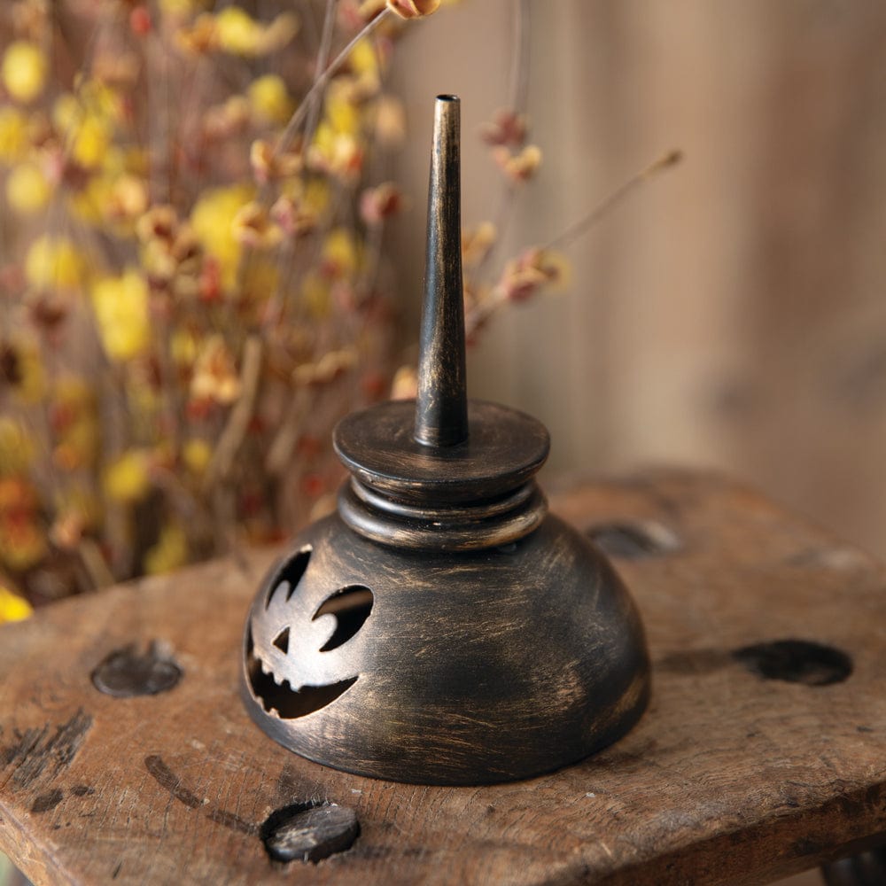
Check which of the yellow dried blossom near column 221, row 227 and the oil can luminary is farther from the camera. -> The yellow dried blossom
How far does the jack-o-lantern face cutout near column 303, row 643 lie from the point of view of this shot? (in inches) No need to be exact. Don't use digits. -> Fifteen inches
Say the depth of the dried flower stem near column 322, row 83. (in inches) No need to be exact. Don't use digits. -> Sixteen inches
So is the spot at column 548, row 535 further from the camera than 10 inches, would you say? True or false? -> True
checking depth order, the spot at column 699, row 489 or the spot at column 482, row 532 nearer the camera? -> The spot at column 482, row 532
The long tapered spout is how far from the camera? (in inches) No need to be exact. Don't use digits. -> Fifteen inches
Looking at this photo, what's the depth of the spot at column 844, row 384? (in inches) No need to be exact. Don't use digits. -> Twenty-eight inches
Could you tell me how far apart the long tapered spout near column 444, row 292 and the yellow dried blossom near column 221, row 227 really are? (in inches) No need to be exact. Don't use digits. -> Seven inches
